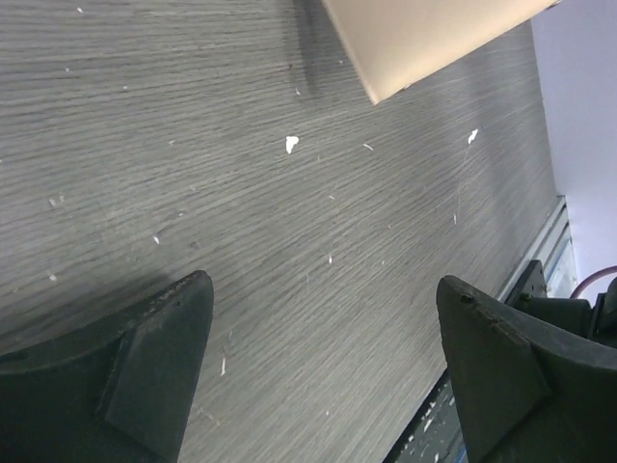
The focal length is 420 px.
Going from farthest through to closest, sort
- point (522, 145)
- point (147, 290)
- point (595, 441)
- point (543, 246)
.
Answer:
point (543, 246) → point (522, 145) → point (147, 290) → point (595, 441)

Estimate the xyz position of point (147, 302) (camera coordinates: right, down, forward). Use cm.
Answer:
(-4.3, 1.9, 11.5)

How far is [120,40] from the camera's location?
0.480 ft

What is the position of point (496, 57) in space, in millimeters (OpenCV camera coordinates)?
(201, -185, 432)

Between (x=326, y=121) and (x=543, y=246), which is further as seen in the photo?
(x=543, y=246)

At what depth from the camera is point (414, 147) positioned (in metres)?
0.290

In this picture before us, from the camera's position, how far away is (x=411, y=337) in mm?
273

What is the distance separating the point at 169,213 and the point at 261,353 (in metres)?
0.072

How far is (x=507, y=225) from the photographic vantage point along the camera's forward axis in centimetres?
42.6

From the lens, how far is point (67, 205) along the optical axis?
132 millimetres

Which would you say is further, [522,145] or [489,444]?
[522,145]

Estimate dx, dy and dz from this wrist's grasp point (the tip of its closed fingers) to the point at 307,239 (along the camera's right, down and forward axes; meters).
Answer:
(-0.006, -0.015, 0.058)

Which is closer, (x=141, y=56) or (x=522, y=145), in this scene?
(x=141, y=56)

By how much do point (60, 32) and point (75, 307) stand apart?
8.5 cm

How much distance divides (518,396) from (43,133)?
0.476ft

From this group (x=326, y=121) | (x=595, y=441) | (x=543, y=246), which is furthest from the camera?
(x=543, y=246)

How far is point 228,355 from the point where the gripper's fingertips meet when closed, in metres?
0.054

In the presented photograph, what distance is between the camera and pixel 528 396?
3.11 inches

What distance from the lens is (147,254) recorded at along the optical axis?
0.149m

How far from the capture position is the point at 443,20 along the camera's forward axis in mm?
174

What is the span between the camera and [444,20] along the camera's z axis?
0.174 m

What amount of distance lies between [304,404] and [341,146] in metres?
0.136

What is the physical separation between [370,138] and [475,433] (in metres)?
0.182

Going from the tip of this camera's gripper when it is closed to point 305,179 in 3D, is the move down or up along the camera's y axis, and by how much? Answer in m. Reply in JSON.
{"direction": "up", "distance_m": 0.044}

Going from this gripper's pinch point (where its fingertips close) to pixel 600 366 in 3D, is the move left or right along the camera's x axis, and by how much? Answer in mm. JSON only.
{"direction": "right", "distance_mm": 40}

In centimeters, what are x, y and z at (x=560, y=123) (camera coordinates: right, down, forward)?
(36.4, -15.5, 57.9)

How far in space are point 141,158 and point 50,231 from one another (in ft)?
0.125
